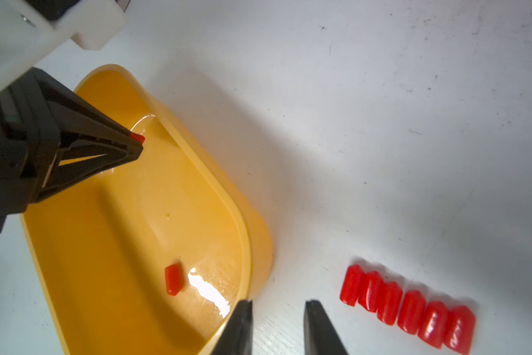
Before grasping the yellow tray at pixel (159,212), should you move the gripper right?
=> no
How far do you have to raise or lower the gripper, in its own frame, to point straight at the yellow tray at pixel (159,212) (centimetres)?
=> down by 5.5cm
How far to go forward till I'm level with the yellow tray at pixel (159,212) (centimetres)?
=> 14.2cm
